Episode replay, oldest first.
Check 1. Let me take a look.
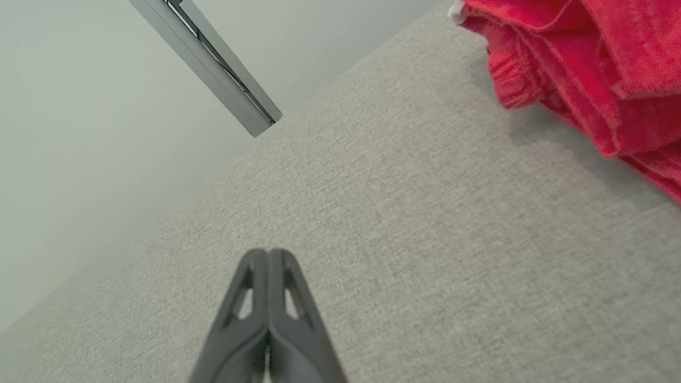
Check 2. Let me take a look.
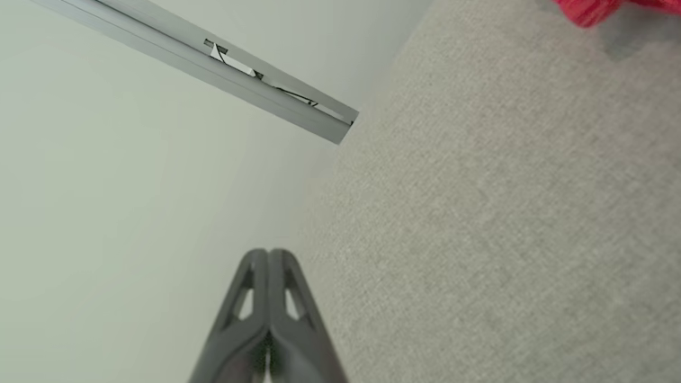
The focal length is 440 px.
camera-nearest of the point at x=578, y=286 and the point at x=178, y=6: The point at x=578, y=286.
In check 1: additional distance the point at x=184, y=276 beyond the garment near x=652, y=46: 16 centimeters.
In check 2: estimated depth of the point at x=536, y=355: 16 centimeters.
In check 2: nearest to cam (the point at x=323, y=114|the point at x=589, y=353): The point at x=589, y=353.
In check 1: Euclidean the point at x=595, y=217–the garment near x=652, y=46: 6 centimeters.
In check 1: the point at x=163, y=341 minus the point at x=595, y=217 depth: 8 centimeters.
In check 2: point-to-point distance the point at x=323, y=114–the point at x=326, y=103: 2 centimeters.
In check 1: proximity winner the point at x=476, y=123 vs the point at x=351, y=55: The point at x=476, y=123.
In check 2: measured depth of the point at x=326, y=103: 70 centimeters.
